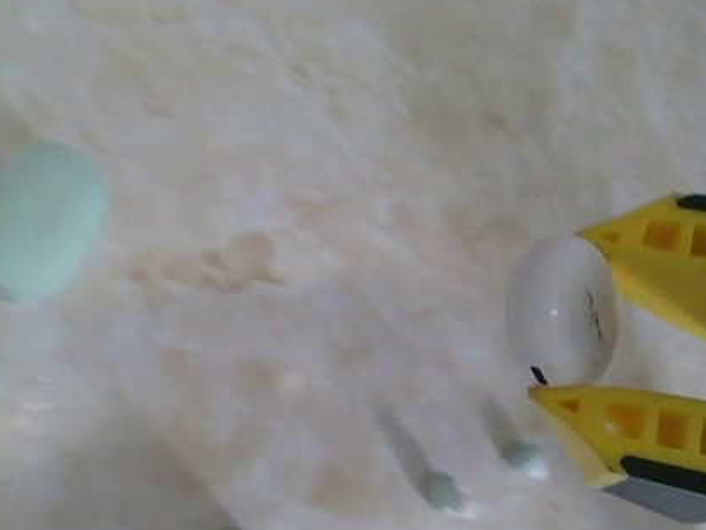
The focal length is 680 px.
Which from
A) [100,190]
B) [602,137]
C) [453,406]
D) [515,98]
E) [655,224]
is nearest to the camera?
[655,224]

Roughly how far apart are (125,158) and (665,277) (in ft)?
0.689

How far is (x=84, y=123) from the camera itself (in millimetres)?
275

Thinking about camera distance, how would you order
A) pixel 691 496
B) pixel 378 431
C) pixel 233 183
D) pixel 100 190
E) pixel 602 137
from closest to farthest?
1. pixel 691 496
2. pixel 100 190
3. pixel 233 183
4. pixel 378 431
5. pixel 602 137

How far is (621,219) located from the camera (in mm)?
228

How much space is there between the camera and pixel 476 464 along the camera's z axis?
15.03 inches

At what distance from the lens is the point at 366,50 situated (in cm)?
38.8

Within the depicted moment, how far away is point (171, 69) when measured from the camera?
30.7 cm

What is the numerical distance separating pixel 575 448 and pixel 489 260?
0.220 metres

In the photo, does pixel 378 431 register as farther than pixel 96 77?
Yes

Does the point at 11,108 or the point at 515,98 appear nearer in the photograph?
the point at 11,108

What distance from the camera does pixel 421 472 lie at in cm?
35.5

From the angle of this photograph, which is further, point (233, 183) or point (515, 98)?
point (515, 98)

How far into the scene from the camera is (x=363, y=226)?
36.2cm

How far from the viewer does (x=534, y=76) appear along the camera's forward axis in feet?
1.590

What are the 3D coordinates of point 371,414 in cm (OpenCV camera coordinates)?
(0.9, 7.6, 34.2)

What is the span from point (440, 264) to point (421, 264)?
15mm

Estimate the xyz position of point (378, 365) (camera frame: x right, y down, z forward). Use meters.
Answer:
(0.013, 0.052, 0.351)

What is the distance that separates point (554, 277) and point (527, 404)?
232 mm

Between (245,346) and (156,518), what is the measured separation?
85mm

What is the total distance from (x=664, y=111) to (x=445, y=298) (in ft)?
1.040

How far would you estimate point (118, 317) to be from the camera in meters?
0.268

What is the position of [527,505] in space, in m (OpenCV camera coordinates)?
(0.104, 0.143, 0.403)
